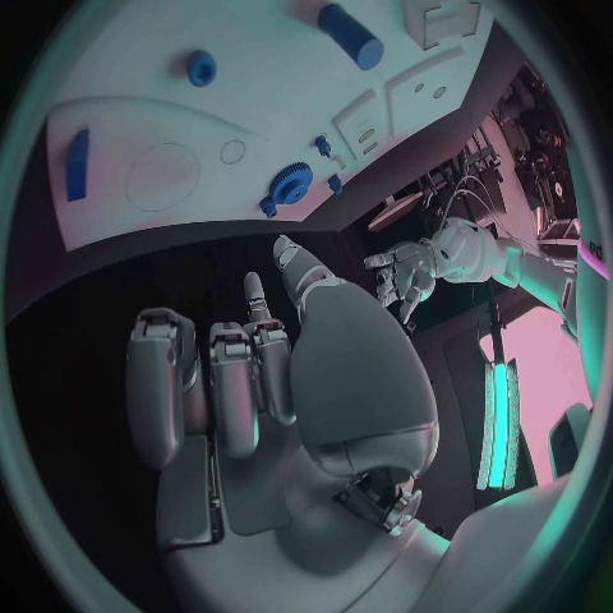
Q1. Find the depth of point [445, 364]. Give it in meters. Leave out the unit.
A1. 1.648

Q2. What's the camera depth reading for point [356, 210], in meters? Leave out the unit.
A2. 0.553

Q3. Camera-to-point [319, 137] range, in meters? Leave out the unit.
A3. 0.154

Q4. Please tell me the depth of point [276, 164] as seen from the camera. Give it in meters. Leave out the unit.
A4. 0.165

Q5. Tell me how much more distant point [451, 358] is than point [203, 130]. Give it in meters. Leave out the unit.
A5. 1.561

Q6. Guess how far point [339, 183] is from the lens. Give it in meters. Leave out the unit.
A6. 0.252

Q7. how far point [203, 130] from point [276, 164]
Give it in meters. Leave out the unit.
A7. 0.094

